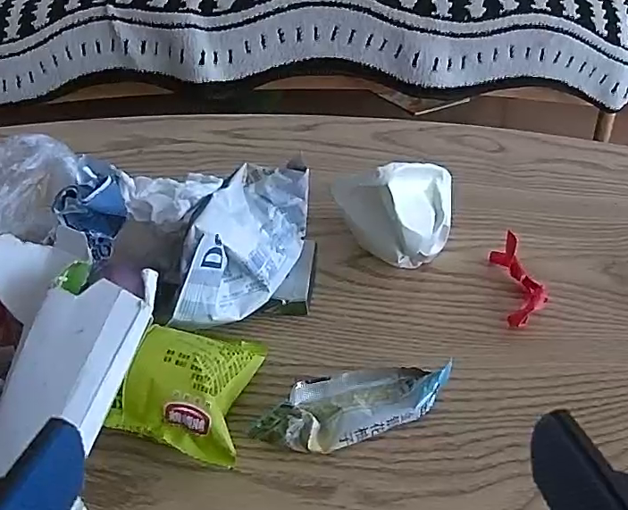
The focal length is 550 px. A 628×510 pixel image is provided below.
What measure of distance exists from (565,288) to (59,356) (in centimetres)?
30.0

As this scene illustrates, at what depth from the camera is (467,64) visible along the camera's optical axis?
3.131 feet

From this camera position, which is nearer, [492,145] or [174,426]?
[174,426]

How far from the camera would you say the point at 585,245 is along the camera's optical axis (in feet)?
1.222

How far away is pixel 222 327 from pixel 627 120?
6.005ft

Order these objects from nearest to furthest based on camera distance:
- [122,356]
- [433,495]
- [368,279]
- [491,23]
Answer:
[122,356]
[433,495]
[368,279]
[491,23]

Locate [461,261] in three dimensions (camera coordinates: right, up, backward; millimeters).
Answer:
(98, -4, -356)

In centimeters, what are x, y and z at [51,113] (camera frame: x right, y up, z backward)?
(-54.1, 29.6, -101.7)

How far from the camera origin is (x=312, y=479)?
0.237 m

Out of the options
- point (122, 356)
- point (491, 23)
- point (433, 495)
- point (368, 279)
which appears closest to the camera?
point (122, 356)

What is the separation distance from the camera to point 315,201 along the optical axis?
0.405 metres

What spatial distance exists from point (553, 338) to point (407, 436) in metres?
0.116

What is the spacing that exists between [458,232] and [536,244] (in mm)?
58

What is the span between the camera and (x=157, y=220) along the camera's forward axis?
27.1cm

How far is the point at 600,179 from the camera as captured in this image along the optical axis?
1.454ft

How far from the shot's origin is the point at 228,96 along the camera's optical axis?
97.8cm

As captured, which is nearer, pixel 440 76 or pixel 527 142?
pixel 527 142

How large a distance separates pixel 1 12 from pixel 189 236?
38.84 inches

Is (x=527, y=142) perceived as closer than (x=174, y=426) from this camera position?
No

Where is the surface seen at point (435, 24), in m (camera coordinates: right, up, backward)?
(0.218, 0.416, -0.910)

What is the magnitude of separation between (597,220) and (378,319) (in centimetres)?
21.6

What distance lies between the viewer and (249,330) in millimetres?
308

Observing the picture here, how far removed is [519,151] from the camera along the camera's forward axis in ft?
1.564
